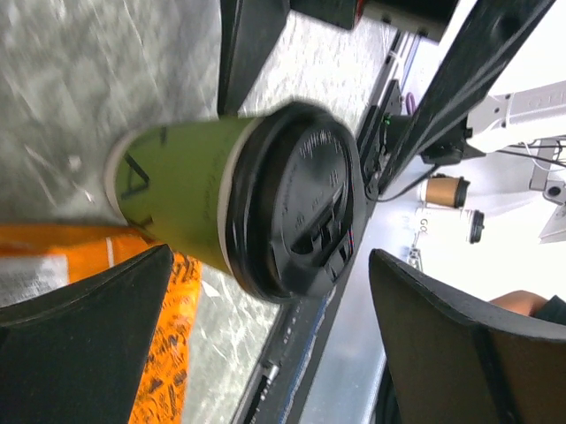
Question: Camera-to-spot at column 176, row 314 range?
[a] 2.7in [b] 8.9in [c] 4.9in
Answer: b

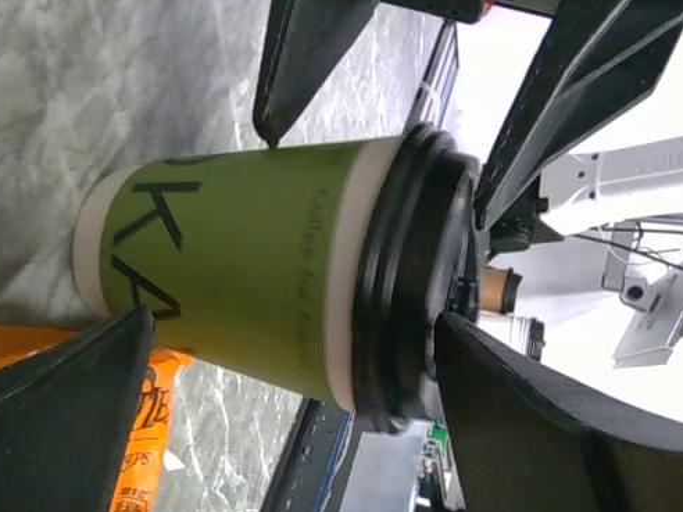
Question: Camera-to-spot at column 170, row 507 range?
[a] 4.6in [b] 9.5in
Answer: b

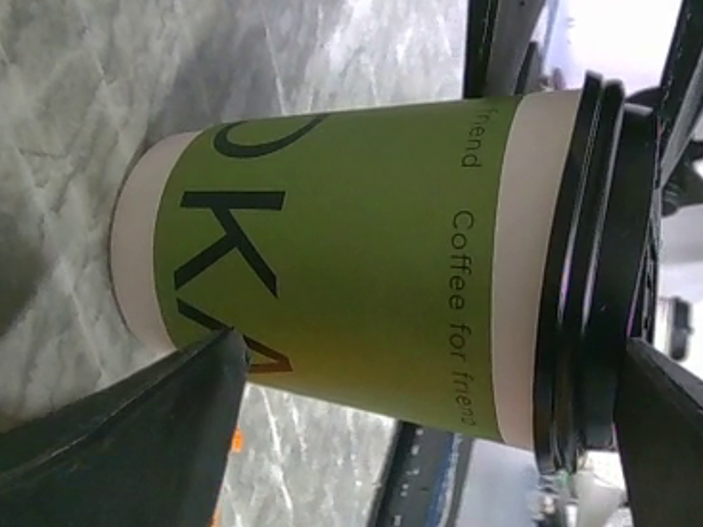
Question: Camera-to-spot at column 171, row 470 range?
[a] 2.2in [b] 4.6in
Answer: b

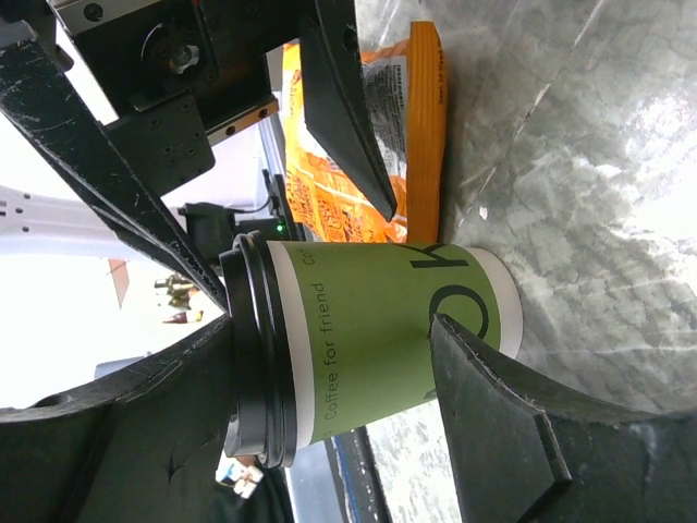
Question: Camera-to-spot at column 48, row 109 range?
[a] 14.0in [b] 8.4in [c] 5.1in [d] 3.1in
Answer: c

